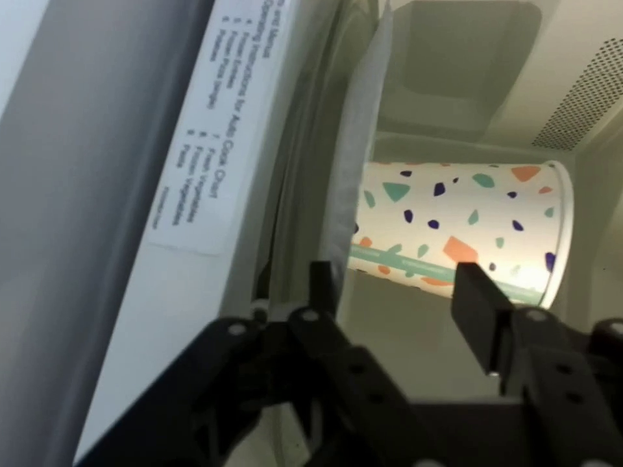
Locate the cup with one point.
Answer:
[457, 221]

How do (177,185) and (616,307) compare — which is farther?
(616,307)

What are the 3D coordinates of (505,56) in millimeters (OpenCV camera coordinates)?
(140, -128, 346)

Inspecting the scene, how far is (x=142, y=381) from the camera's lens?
0.436ft

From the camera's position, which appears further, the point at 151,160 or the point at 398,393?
the point at 151,160

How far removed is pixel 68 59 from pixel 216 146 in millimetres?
47

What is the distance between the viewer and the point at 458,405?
0.094m

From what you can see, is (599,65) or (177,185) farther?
(599,65)

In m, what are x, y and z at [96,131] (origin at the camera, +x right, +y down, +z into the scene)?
(-0.066, -0.031, 0.144)

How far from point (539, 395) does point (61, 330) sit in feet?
0.424

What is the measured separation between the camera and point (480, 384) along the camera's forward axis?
15.49 inches

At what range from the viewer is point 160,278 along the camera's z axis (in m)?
0.141

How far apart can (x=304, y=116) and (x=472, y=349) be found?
102 millimetres

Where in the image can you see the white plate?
(350, 189)

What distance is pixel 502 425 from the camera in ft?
0.290

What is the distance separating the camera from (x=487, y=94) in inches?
15.24

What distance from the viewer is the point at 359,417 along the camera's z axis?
0.080 meters

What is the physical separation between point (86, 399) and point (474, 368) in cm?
32.7

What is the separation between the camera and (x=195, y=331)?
13.6 centimetres
